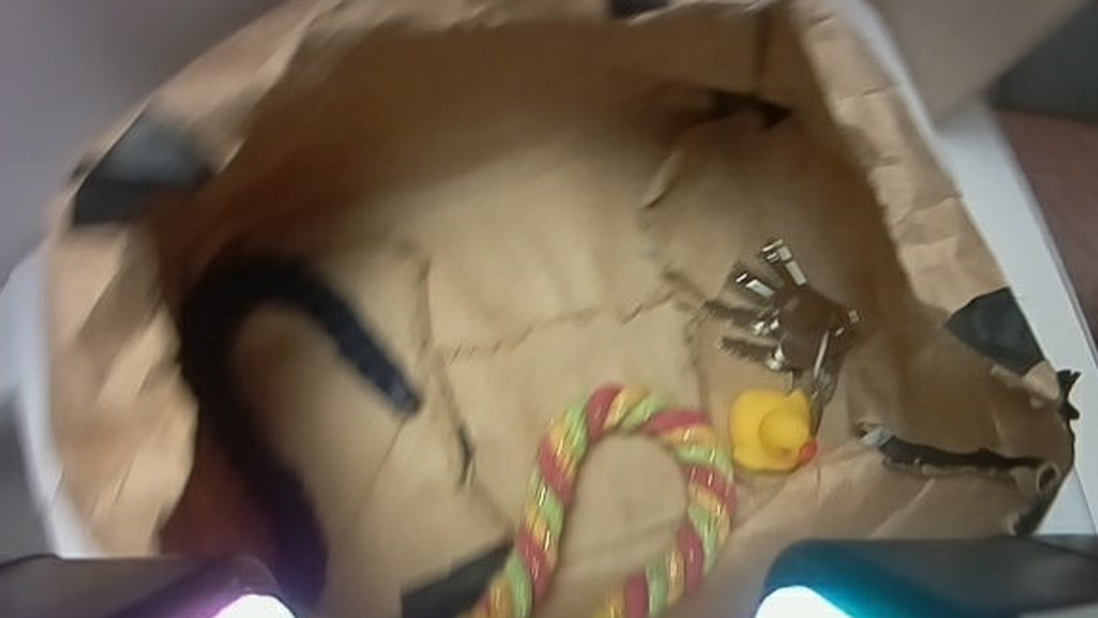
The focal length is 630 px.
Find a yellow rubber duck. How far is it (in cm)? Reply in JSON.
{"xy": [770, 421], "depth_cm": 23.8}
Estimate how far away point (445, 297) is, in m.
0.267
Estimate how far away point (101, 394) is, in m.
0.156
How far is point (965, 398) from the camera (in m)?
0.186
